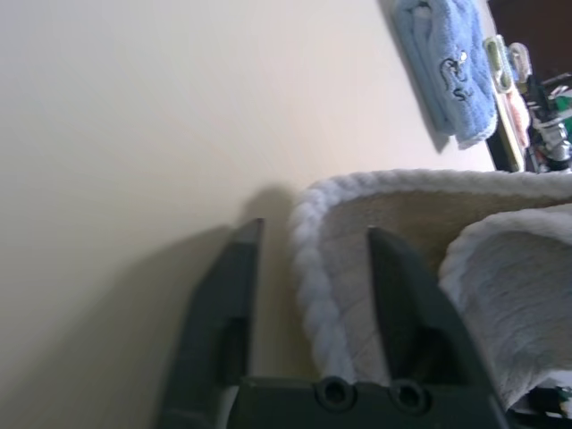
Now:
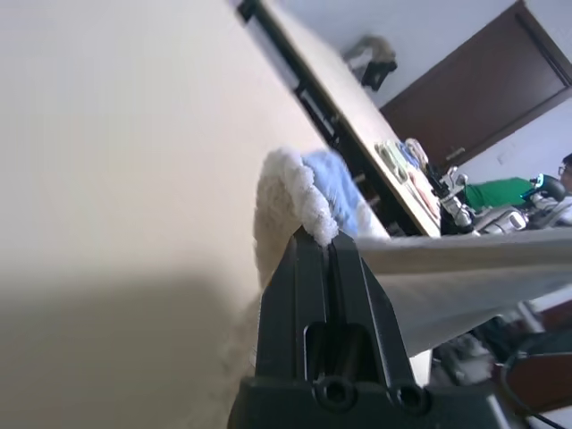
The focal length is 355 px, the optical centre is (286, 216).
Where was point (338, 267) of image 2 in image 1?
on the gripper
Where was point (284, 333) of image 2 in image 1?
on the gripper
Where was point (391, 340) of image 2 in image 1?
on the gripper
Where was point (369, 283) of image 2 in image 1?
on the gripper
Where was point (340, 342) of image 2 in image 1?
on the gripper
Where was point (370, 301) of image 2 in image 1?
on the gripper
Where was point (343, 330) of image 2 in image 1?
on the gripper
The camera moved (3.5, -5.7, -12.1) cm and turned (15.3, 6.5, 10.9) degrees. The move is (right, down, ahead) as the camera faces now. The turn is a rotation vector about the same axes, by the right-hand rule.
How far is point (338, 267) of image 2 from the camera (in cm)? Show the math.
Same point in image 1: it moves with the camera, so can't triangulate
Depth by eye ≈ 9.9 cm
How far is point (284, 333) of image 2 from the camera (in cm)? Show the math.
Same point in image 1: it moves with the camera, so can't triangulate
Depth by eye ≈ 7.9 cm
